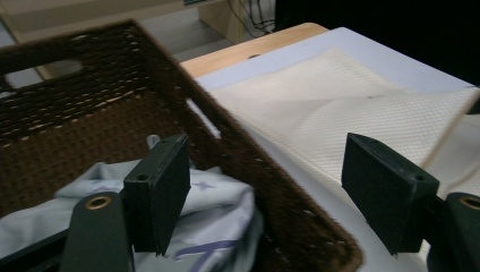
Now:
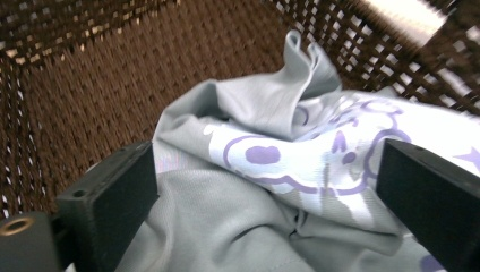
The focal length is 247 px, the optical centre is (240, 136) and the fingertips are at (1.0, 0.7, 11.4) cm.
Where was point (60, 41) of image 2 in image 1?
[7, 134]
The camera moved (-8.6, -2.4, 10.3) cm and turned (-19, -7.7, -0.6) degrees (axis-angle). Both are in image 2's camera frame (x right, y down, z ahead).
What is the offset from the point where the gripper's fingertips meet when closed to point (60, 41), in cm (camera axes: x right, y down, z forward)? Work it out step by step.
Same point in image 1: (7, 134)
Lens distortion: small, but there's too little parallax to triangulate reliably
Estimated depth ≈ 24.1 cm
Right of the camera ≈ -17.8 cm
Down from the camera ≈ -9.4 cm
Offset = (right, down, depth) - fingertips = (-17.8, -9.4, 24.1) - (1.0, 0.7, 11.4) = (-18.8, -10.1, 12.7) cm
Would the fingertips close on that exact spot? no
